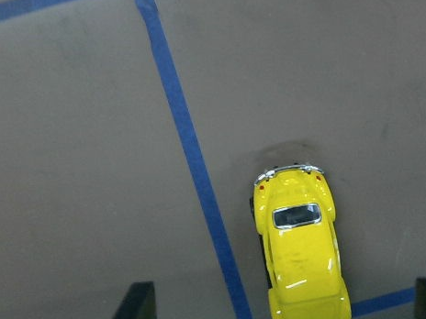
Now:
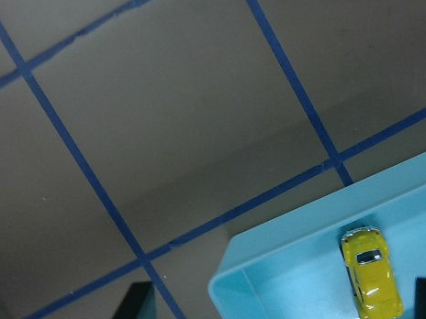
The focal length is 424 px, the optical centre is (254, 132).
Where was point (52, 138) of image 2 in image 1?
out of view
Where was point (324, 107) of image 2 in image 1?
[249, 256]
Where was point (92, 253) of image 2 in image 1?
out of view
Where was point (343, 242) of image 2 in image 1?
out of view
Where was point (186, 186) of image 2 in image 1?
out of view
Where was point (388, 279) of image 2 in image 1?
out of view
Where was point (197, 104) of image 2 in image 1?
[45, 207]
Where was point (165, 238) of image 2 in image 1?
out of view
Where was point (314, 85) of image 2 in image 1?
[240, 219]
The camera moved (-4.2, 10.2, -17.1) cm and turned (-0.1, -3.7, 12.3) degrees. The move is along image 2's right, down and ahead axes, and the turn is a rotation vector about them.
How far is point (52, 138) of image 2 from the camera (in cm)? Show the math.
Match in image 1: out of view, so can't triangulate
Estimated depth ≈ 45.7 cm
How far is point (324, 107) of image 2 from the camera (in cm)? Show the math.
Match in image 1: (249, 256)
Lens distortion: small
Without the rotation = (249, 256) rotated by (0.1, 3.7, -12.3) degrees = (303, 251)
Parallax in y = 251 − 107 = 144 px
Pixels from centre = 251 − 132 = 119 px
Depth = (focal length × move down − pixels from centre × move ahead) / parallax = (424 × 10.2 − 119 × (-17.1)) / 144 = (4324.8 − (-2034.9)) / 144 = 6359.7 / 144 = 44.2 cm
